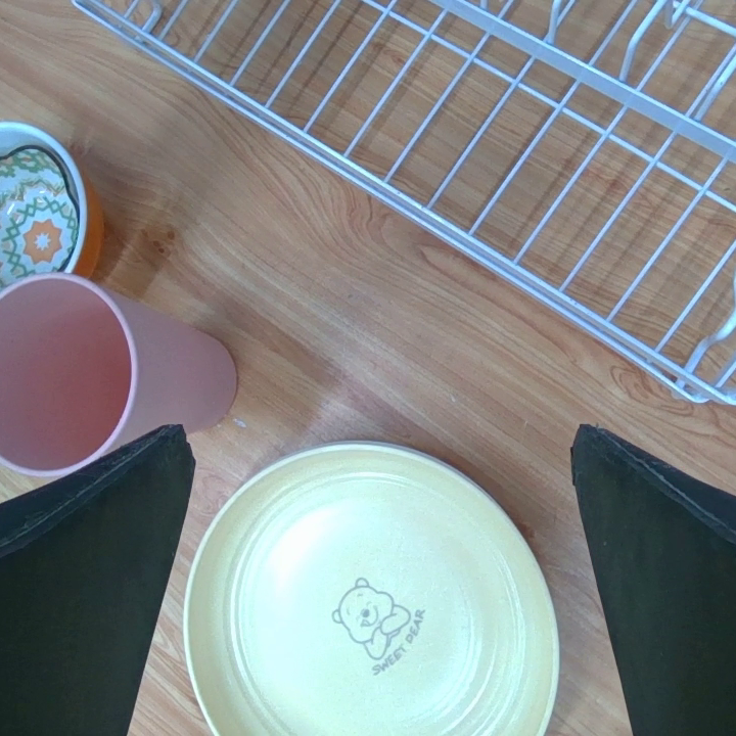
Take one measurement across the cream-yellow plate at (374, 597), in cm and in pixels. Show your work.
True size ≈ 19.2 cm
Opposite edges: (187, 589), (547, 589)
Size in the image = 547 − 187 = 360 px
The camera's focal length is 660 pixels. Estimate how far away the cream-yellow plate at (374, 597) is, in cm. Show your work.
Distance = focal length × true size ÷ size in the image = 660 × 19.2 ÷ 360 = 35.2 cm
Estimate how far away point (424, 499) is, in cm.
35.0
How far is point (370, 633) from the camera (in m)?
0.36
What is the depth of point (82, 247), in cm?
36.2
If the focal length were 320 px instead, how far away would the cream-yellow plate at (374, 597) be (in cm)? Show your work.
Distance = focal length × true size ÷ size in the image = 320 × 19.2 ÷ 360 = 17.1 cm
